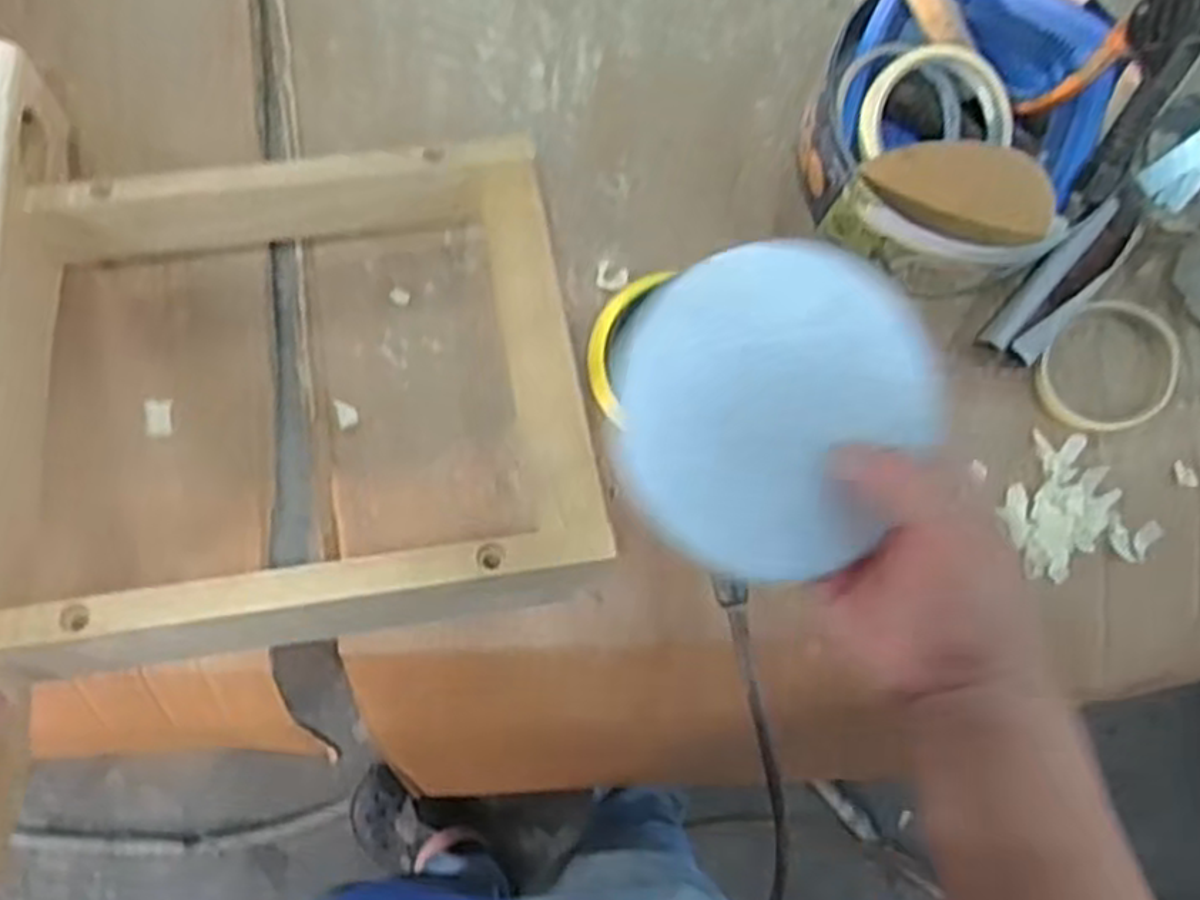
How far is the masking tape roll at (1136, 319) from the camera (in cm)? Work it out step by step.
Edges: (1033, 365), (1184, 364)
True size: about 9.8 cm
Apparent size = sqrt((1184 - 1033)^2 + (365 - 364)^2) = 151 px
Focal length: about 1020 px
Depth = focal length * true size / apparent size = 1020 * 9.8 / 151 = 66.2 cm
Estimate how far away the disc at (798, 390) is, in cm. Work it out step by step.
Edges: (776, 240), (776, 585)
True size: about 12.5 cm
Apparent size = 585 - 240 = 345 px
Depth = focal length * true size / apparent size = 1020 * 12.5 / 345 = 37.0 cm
